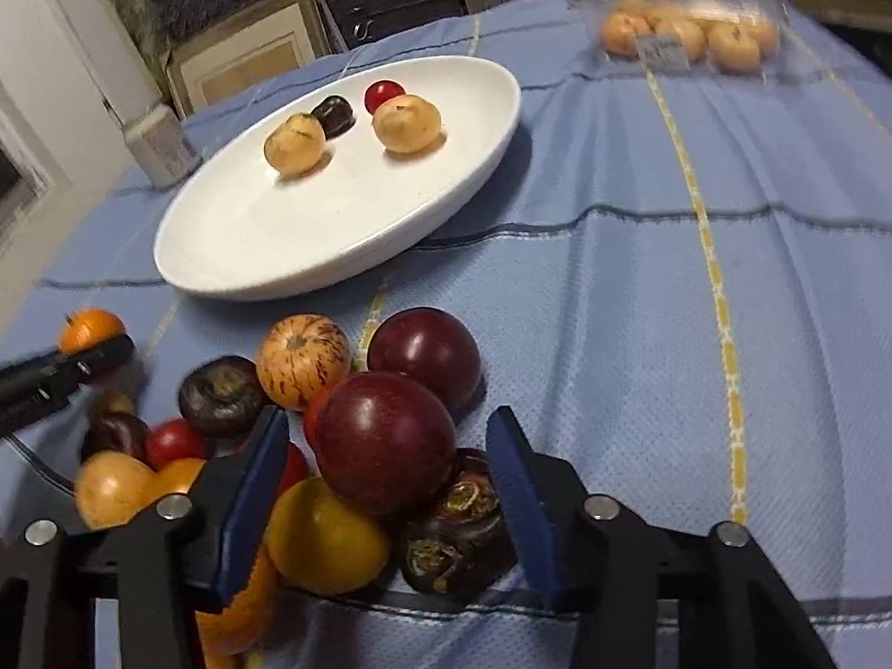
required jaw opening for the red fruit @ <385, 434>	3.7 cm
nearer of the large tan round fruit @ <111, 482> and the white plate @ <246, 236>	the large tan round fruit
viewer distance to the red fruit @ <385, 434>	11.6 cm
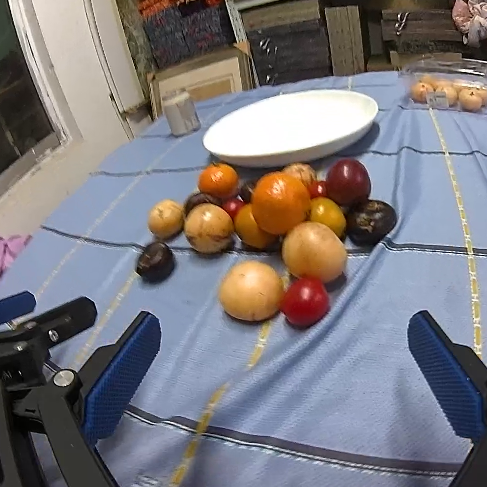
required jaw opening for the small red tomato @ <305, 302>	3.1 cm
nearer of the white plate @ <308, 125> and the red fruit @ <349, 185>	the red fruit
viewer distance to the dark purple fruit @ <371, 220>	23.6 cm
